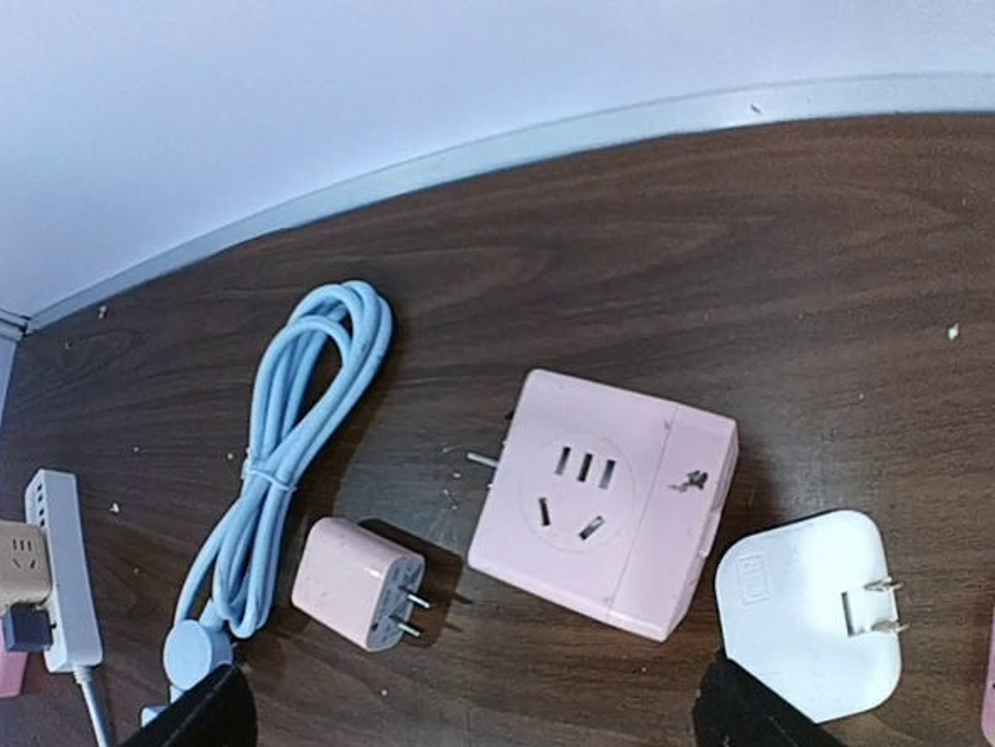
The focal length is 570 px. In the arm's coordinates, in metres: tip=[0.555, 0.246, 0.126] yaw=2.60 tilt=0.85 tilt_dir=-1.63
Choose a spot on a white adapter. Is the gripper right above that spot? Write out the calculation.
White adapter: pixel (806, 588)
Going straight down, the gripper lands at: (621, 636)
Gap right in the image: about 0.064 m
Gap up in the image: about 0.012 m
Image right, in the arm's axes = (cos(yaw), sin(yaw)) = (cos(2.60), sin(2.60)) = (-0.857, 0.516)
Image up, in the arm's axes = (-sin(yaw), cos(yaw)) = (-0.516, -0.857)
Move = gap right * image right + gap up * image up = 0.064 * (-0.857, 0.516) + 0.012 * (-0.516, -0.857) = (-0.061, 0.023) m
New position = tip + move = (0.555, 0.246) + (-0.061, 0.023) = (0.494, 0.269) m
Length of the move = sqrt((-0.061)^2 + 0.023^2) = 0.065 m
Lined up (within 0.02 m)? 0.065 >= 0.02, so no
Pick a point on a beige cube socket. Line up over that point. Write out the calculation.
Beige cube socket: pixel (0, 553)
Going straight down, the gripper lands at: (621, 636)
Gap right in the image: about -0.387 m
Gap up in the image: about 0.018 m
Image right, in the arm's axes = (cos(yaw), sin(yaw)) = (cos(2.60), sin(2.60)) = (-0.857, 0.516)
Image up, in the arm's axes = (-sin(yaw), cos(yaw)) = (-0.516, -0.857)
Move = gap right * image right + gap up * image up = -0.387 * (-0.857, 0.516) + 0.018 * (-0.516, -0.857) = (0.322, -0.215) m
New position = tip + move = (0.555, 0.246) + (0.322, -0.215) = (0.877, 0.031) m
Length of the move = sqrt(0.322^2 + (-0.215)^2) = 0.387 m
Lined up before the move (within 0.02 m)? 0.387 >= 0.02, so no
